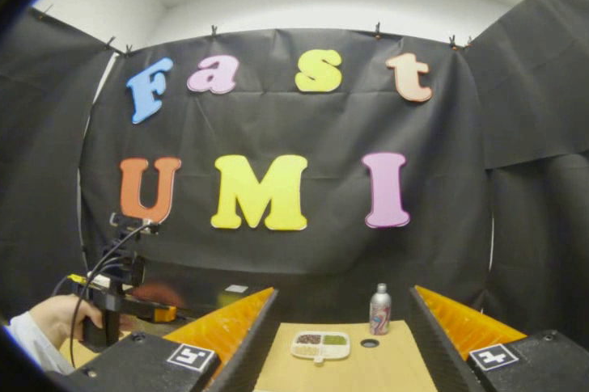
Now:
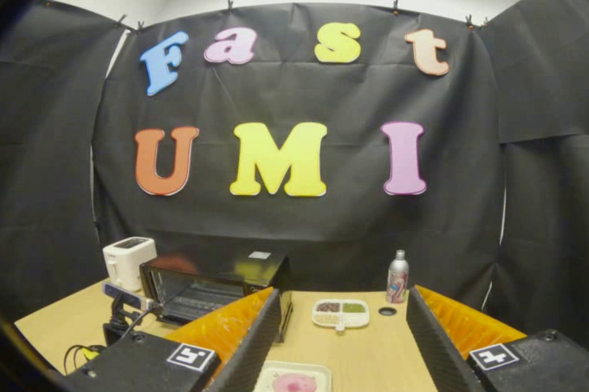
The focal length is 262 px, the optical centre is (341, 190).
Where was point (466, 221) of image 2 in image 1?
[452, 250]
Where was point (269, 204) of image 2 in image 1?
[250, 238]
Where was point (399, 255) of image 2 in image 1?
[380, 289]
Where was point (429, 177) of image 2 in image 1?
[412, 208]
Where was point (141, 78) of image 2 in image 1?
[127, 105]
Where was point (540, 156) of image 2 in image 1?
[528, 179]
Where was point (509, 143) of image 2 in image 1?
[495, 168]
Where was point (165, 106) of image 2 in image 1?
[149, 135]
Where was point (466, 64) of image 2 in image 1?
[449, 88]
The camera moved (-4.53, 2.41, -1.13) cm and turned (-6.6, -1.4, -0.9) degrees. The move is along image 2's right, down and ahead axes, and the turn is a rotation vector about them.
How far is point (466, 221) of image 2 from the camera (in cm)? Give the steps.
Match in image 1: (452, 250)
Lens distortion: too large to triangulate
Depth ≈ 92.1 cm
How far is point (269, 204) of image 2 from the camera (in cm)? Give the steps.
Match in image 1: (250, 238)
Lens distortion: too large to triangulate
Depth ≈ 89.9 cm
